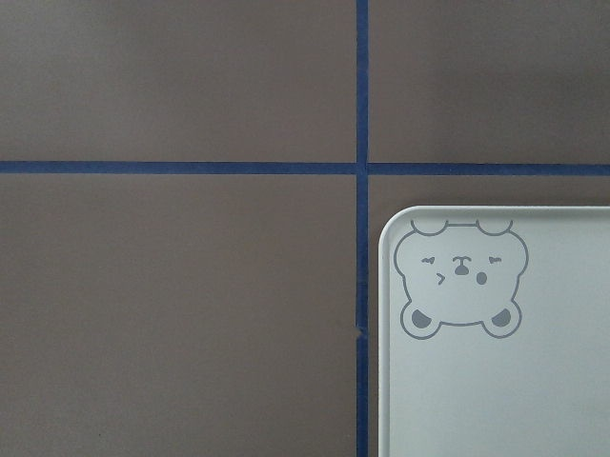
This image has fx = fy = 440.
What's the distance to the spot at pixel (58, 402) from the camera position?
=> 35.9 centimetres.
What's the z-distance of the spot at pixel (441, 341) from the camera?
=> 36.8 centimetres.
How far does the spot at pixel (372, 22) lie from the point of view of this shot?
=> 36.5 centimetres.
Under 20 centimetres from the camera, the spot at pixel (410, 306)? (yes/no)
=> No.
